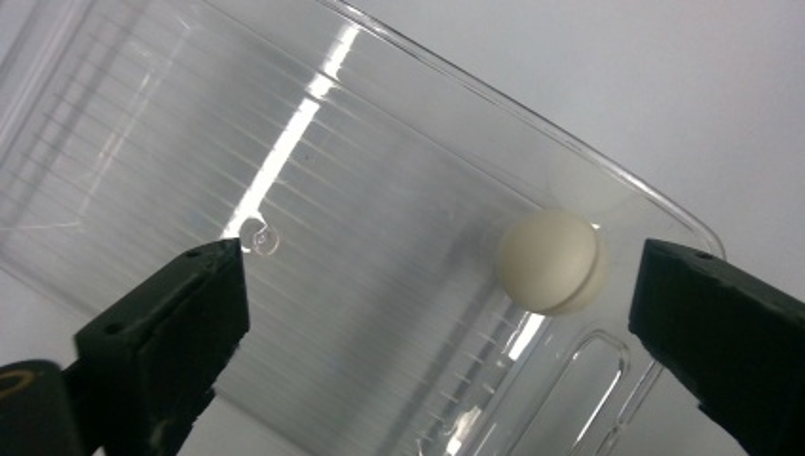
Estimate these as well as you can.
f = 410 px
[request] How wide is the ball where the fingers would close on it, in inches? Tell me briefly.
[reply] 1.4 inches or so.
